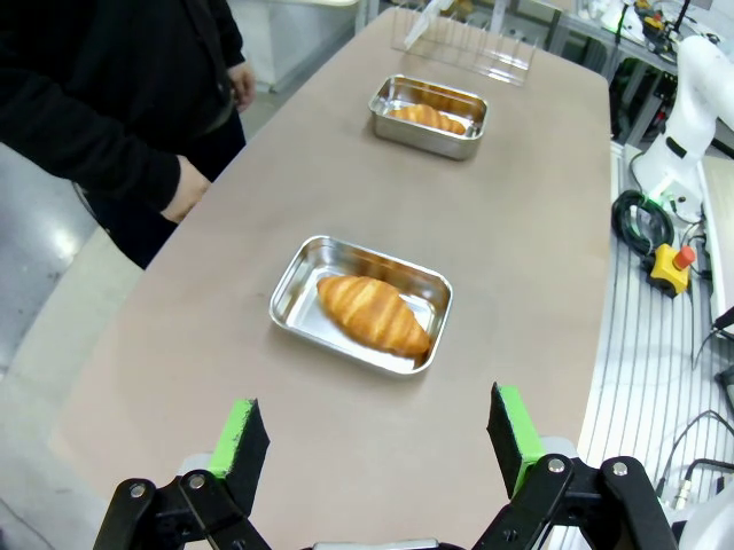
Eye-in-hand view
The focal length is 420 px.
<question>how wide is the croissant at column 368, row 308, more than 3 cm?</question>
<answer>yes</answer>
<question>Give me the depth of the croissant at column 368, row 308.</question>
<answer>45.9 cm</answer>
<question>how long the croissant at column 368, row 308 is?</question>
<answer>12.3 cm</answer>
